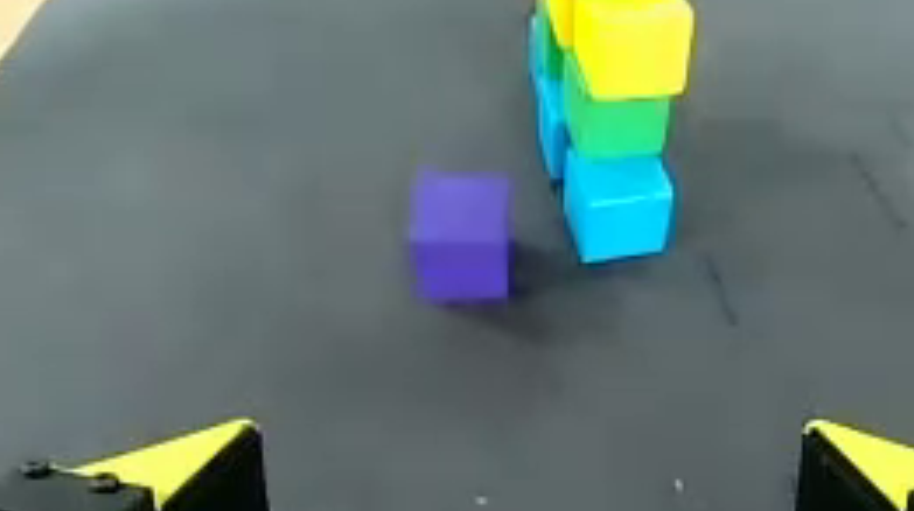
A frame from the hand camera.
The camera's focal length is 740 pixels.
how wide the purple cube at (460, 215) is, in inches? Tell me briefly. Side to side, the width of the purple cube at (460, 215) is about 1.2 in.
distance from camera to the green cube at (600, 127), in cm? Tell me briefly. The green cube at (600, 127) has a depth from the camera of 24.0 cm.
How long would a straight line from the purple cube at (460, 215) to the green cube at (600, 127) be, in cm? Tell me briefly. Going straight from the purple cube at (460, 215) to the green cube at (600, 127) covers 5.3 cm.
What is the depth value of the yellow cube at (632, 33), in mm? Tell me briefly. The distance between the lens and the yellow cube at (632, 33) is 216 mm.
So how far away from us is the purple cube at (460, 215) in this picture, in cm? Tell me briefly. Relative to the camera, the purple cube at (460, 215) sits at a depth of 23.2 cm.
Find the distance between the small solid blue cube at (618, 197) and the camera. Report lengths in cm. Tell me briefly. The camera sees the small solid blue cube at (618, 197) at a depth of 24.1 cm.
